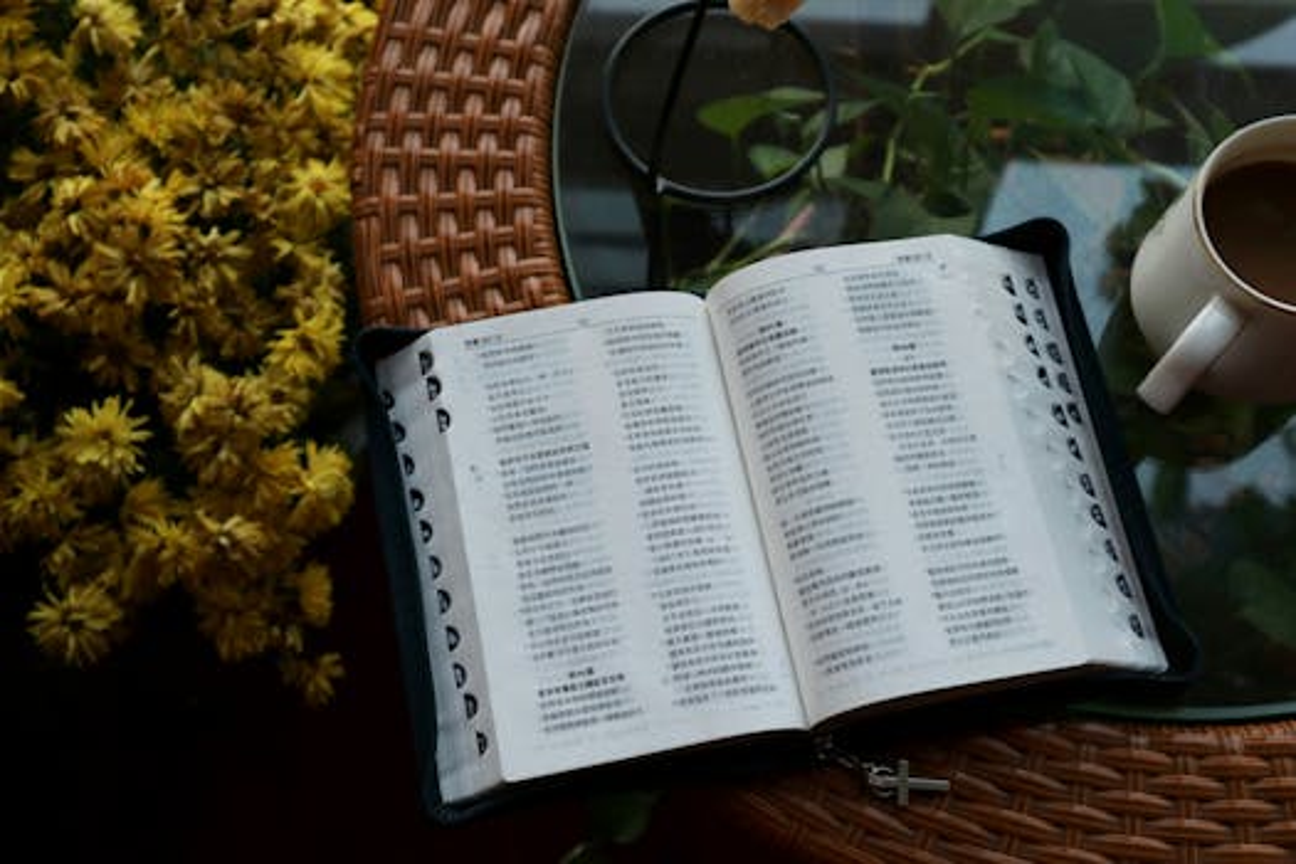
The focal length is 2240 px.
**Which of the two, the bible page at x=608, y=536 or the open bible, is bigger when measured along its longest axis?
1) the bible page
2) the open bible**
2

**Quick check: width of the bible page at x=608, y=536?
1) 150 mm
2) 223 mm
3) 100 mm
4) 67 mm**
3

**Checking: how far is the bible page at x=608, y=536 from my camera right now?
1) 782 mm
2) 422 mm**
1

